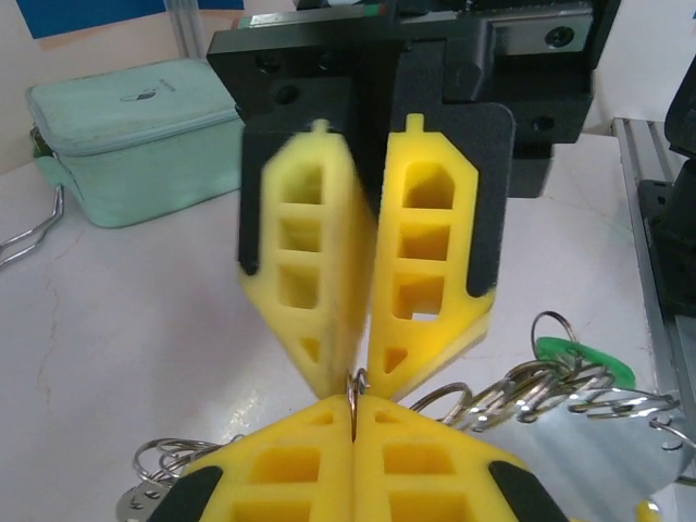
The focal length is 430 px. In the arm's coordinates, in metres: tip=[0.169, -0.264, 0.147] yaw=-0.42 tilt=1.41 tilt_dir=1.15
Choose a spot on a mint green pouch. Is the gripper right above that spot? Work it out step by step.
Mint green pouch: at (144, 140)
Going straight down, the gripper lands: below the image
Offset right in the image ≈ -0.190 m
Offset up in the image ≈ 0.320 m
Image right, in the arm's axes = (cos(yaw), sin(yaw)) = (cos(-0.42), sin(-0.42)) = (0.913, -0.408)
Image up, in the arm's axes = (-sin(yaw), cos(yaw)) = (0.408, 0.913)
Move = offset right × image right + offset up × image up = -0.190 × (0.913, -0.408) + 0.320 × (0.408, 0.913) = (-0.043, 0.370) m
Goal = tip + move = (0.169, -0.264) + (-0.043, 0.370) = (0.126, 0.106) m
Distance to move = √((-0.043)² + 0.370²) = 0.372 m
Lined up (within 0.02 m)? 0.372 ≥ 0.02, so no
